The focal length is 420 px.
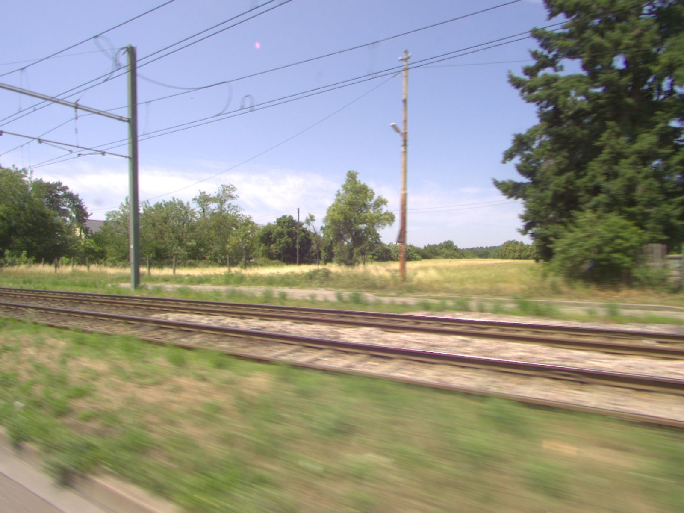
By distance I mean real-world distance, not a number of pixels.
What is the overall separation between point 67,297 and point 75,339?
1272 cm

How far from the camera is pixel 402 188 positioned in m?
21.0

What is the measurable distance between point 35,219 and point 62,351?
5637 centimetres

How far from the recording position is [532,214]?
2096 centimetres

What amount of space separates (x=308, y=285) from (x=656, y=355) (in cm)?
1776

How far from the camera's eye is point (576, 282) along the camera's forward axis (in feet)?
53.8

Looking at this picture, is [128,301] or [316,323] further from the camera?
[128,301]

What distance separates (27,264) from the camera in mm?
43999

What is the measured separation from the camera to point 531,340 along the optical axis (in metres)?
7.22

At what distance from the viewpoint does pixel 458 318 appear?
10347 mm

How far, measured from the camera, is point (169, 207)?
68928 millimetres

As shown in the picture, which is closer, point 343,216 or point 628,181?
point 628,181

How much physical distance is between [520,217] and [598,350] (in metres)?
15.9

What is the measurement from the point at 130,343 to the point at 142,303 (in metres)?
9.25

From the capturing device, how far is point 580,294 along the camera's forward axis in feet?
50.5

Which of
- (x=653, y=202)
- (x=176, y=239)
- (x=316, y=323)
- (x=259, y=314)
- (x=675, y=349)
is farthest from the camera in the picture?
(x=176, y=239)

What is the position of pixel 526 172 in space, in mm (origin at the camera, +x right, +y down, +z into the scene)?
(10356, -4510, 23325)

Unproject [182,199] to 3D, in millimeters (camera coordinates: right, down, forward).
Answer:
(-28529, -9864, 76354)

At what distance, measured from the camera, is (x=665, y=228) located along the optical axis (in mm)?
17371

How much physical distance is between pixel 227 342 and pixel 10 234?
54600mm

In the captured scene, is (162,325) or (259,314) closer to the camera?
(162,325)

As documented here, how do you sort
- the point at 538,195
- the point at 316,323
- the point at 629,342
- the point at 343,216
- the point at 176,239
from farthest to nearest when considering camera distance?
the point at 176,239, the point at 343,216, the point at 538,195, the point at 316,323, the point at 629,342

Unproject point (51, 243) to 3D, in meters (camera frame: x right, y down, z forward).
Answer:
(-35.42, -1.48, 52.68)
